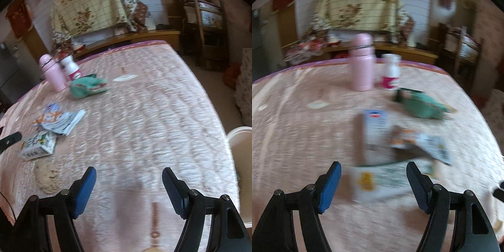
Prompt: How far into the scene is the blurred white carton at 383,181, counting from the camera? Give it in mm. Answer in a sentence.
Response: The blurred white carton at 383,181 sits about 139 mm away.

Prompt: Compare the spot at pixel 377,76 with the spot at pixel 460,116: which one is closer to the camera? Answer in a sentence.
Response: The spot at pixel 460,116 is closer to the camera.

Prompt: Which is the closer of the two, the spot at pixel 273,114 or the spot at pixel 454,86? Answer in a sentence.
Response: The spot at pixel 273,114 is the nearer one.

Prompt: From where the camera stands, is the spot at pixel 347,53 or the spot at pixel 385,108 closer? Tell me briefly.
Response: The spot at pixel 385,108, it seems.

